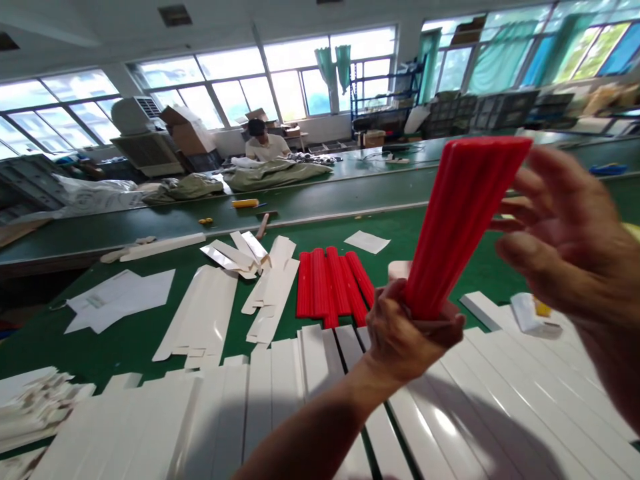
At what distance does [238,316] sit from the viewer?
0.633m

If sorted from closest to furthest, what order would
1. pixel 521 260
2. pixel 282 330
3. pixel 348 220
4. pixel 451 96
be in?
pixel 521 260 < pixel 282 330 < pixel 348 220 < pixel 451 96

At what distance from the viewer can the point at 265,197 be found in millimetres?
1414

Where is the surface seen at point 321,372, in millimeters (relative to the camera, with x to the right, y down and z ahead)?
(4, 344, 415)

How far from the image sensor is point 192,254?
0.924 m

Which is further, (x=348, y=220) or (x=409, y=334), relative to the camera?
(x=348, y=220)

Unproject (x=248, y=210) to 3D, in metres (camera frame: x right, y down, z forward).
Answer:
(-0.447, -0.246, 1.267)

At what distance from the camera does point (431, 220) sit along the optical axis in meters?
0.143

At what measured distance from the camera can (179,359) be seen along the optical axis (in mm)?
534

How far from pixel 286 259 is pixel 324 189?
101.0 cm

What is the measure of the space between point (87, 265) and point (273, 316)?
3.436ft

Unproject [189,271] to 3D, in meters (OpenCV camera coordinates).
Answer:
(-0.534, 0.169, 0.839)

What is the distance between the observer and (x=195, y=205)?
151.1cm

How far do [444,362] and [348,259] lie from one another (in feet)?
1.414

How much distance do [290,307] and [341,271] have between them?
0.220 metres

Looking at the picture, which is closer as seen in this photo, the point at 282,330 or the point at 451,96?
the point at 282,330

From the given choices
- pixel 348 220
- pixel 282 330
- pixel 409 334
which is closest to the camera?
pixel 409 334

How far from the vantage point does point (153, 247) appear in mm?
1014

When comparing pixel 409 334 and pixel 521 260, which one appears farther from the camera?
pixel 409 334

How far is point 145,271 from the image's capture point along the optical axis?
2.940 feet

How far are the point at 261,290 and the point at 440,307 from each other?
55.9cm

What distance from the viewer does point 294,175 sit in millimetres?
1579

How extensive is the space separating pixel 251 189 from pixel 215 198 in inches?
13.66
